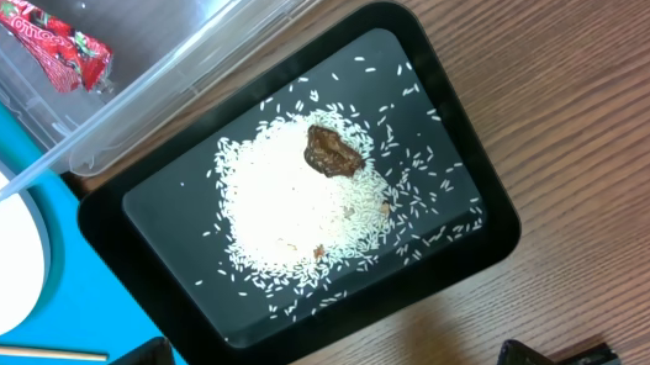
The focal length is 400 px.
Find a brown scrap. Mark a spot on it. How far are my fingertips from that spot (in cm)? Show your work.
Where the fingertips would meet: pixel (332, 361), depth: about 9.5 cm
Brown scrap: pixel (332, 158), depth: about 28.3 cm
Ahead = object depth - fingertip depth = 28.3 - 9.5 = 18.8 cm
Right of the fingertips: about 0.0 cm
Down from the fingertips: about -7.4 cm
Straight-line distance = sqrt(ahead^2 + right^2 + down^2) = sqrt(18.8^2 + 0.0^2 + (-7.4)^2) = 20.2 cm
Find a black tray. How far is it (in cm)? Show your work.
Pixel: (141, 215)
Opposite edges: (129, 289), (465, 116)
Apparent size = sqrt((465 - 129)^2 + (289 - 116)^2) = 378 px
Actual size: about 28.0 cm
Depth = focal length * actual size / apparent size = 400 * 28.0 / 378 = 29.6 cm
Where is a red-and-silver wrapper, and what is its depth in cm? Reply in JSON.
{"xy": [72, 56], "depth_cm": 23.9}
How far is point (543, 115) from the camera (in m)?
0.280
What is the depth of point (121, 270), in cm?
30.5
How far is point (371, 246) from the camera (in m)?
0.316
